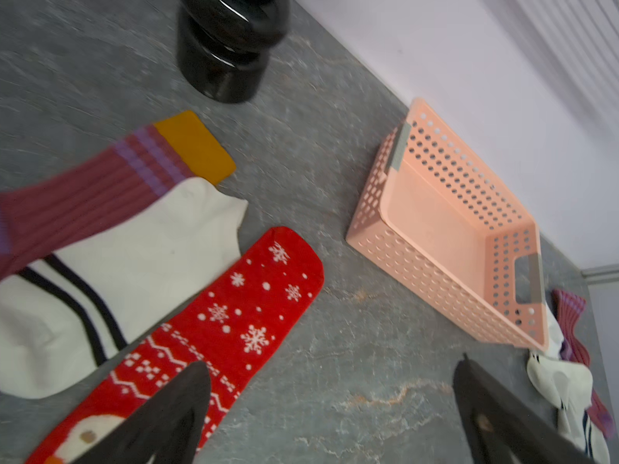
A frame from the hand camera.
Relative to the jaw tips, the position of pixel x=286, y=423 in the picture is lower.
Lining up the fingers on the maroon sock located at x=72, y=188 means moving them 18.9 cm to the left and 2.5 cm up.
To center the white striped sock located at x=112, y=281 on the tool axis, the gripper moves 16.2 cm to the left and 3.4 cm down.
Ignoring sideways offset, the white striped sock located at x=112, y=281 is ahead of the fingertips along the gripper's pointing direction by 9.7 cm.
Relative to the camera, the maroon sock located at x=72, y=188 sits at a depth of 19.4 cm.
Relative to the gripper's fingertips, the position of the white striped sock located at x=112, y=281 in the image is higher.
